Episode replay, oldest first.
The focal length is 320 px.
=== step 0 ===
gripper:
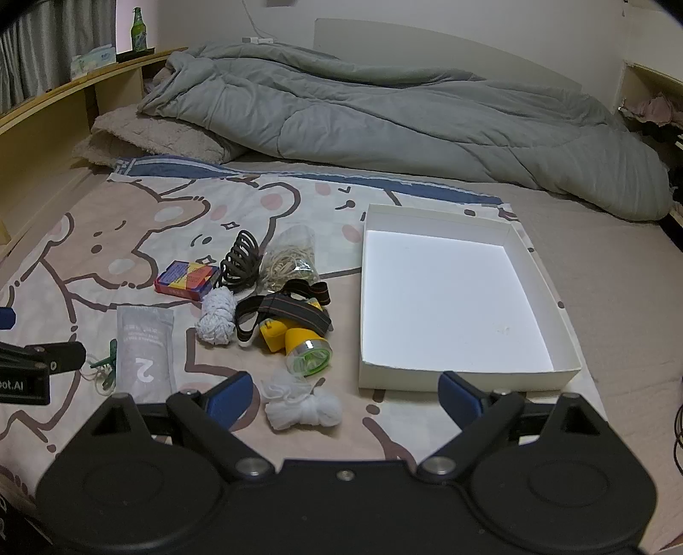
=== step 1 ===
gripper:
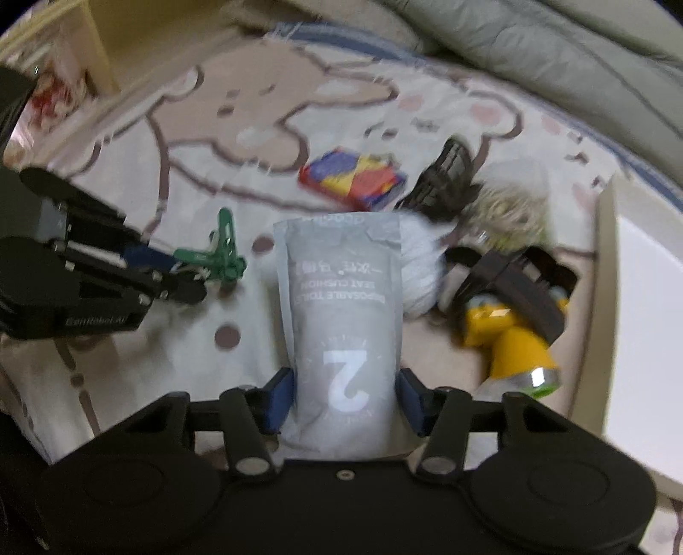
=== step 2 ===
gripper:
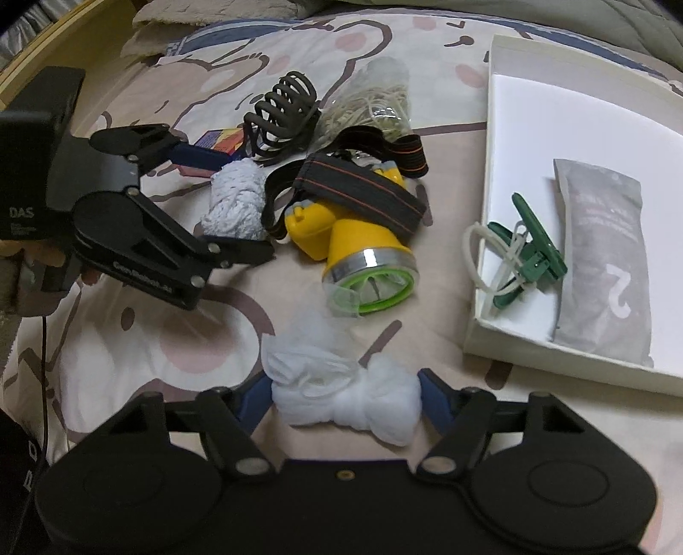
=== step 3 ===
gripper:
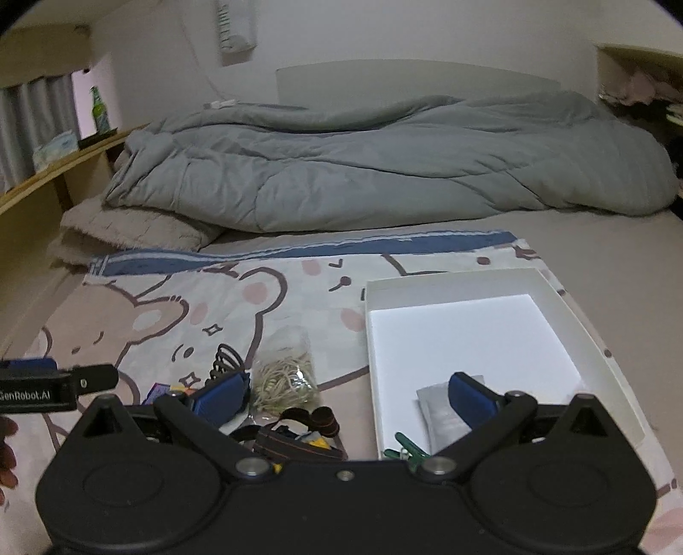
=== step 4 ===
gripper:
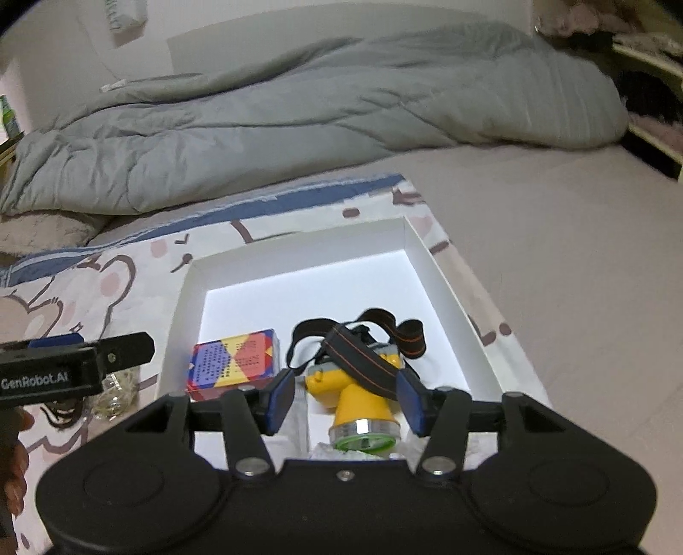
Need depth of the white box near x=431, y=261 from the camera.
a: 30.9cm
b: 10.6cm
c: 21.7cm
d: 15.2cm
a
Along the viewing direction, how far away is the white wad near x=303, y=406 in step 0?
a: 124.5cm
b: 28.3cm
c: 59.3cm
b
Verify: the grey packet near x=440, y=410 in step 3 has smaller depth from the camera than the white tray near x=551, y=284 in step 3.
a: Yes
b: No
a
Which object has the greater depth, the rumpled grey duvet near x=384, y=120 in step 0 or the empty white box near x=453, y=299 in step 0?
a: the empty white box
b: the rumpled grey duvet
b
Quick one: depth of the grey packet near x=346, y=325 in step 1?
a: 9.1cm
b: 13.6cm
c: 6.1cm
b
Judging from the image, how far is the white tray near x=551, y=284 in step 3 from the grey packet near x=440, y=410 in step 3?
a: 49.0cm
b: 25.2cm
b
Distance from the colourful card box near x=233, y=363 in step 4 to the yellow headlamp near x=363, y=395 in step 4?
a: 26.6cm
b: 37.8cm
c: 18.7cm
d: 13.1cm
d
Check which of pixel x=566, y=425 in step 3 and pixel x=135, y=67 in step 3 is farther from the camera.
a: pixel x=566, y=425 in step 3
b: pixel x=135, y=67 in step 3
b
